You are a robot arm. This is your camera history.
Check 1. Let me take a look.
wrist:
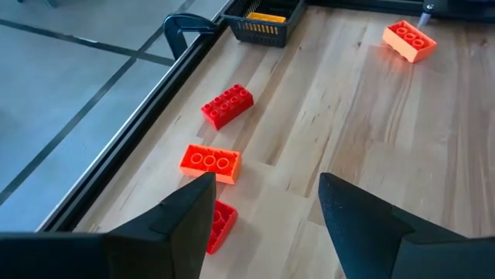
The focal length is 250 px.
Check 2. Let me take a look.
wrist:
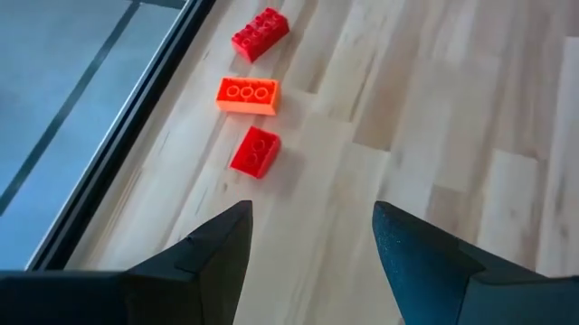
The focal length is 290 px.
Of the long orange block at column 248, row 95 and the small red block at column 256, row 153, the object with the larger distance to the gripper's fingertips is the long orange block.
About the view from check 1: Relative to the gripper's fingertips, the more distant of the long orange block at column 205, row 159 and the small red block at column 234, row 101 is the small red block.
